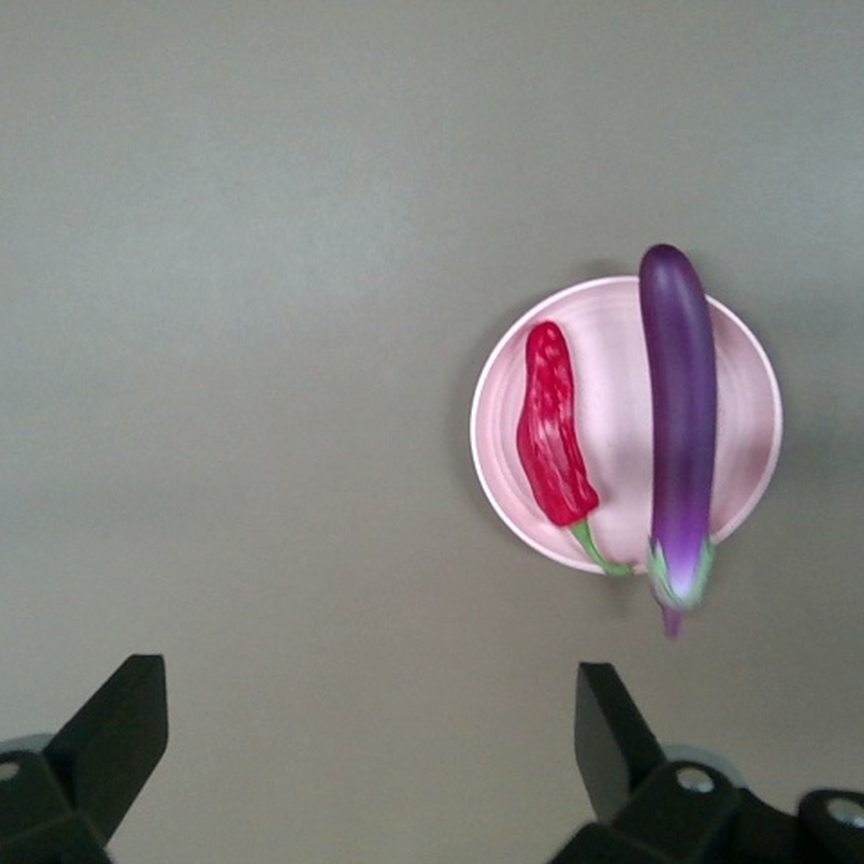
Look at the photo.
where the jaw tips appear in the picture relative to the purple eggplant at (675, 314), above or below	below
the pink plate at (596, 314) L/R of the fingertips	right
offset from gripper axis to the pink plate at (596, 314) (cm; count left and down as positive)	(-12.9, -11.9)
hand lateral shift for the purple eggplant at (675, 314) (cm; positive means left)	-15.7
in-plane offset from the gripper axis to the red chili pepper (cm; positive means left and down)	(-9.5, -3.5)
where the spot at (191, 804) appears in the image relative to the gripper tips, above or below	below
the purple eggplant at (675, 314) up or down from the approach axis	up
